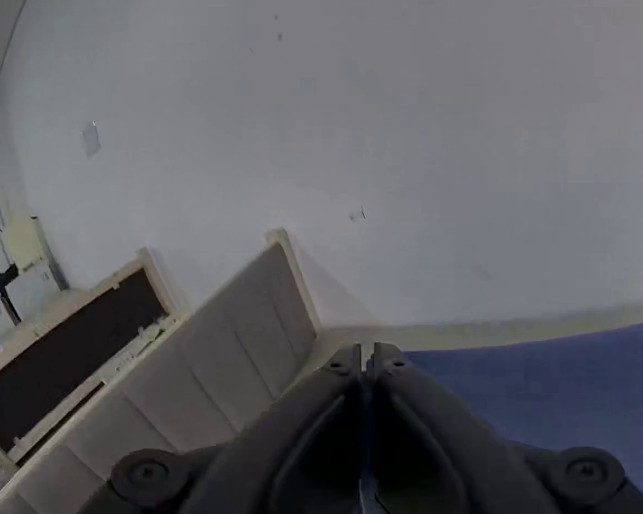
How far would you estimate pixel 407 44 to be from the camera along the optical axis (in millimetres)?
589

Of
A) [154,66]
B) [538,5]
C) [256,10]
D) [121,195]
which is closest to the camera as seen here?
[538,5]

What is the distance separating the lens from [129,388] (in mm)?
523

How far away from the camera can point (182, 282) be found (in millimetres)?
1404

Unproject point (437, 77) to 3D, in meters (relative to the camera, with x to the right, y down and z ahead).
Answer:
(0.260, -0.413, 0.602)

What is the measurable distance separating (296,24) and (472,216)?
69.2 cm

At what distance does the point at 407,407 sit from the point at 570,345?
2.841ft

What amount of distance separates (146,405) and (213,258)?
742 mm

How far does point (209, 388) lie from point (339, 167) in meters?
0.66

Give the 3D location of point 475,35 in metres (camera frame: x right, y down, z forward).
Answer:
(0.332, -0.491, 0.515)

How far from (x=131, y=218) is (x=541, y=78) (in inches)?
66.59

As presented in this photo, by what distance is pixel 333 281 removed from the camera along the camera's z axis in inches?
40.21

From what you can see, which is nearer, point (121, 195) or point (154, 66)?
point (154, 66)

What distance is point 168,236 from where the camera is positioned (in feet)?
4.22

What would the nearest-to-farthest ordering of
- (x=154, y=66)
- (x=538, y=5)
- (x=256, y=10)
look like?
(x=538, y=5), (x=256, y=10), (x=154, y=66)

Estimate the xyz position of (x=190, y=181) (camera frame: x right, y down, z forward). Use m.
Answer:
(-0.492, -0.264, 1.081)

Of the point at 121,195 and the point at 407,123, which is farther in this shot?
the point at 121,195

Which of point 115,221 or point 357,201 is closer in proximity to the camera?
point 357,201

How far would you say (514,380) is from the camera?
63.5cm

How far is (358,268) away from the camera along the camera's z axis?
3.141 feet

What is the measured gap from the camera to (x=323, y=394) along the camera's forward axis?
0.08 m

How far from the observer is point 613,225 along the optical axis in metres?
0.57

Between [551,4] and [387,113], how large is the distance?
49.2 centimetres
